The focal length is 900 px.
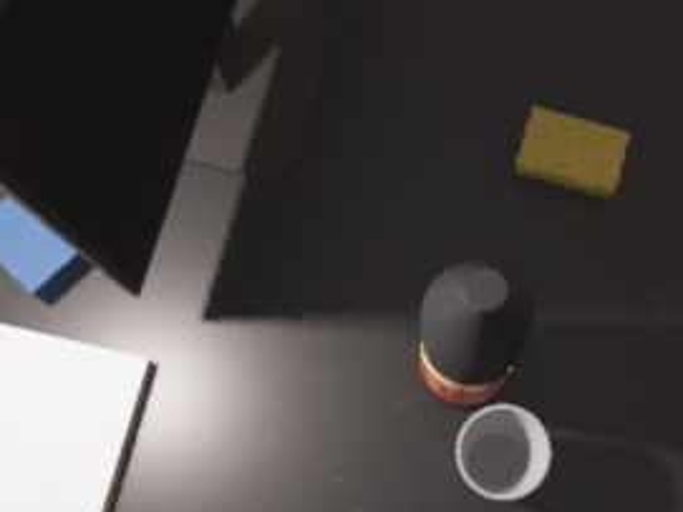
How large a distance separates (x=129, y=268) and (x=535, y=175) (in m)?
0.42

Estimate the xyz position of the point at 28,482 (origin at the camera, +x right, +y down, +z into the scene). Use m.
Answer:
(-0.298, 0.220, 0.893)

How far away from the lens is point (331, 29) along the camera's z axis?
40.27 inches

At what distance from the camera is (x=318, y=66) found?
3.316 ft

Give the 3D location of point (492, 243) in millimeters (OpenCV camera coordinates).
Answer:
(161, -13, 947)

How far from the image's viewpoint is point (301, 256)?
960mm

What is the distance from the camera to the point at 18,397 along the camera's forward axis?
3.014 feet

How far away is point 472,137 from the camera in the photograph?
0.98 meters

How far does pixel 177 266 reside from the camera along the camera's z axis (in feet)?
3.17

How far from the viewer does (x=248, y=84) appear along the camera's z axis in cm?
101.1

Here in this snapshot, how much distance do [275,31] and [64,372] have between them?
42.7cm

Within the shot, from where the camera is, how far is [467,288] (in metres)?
0.62

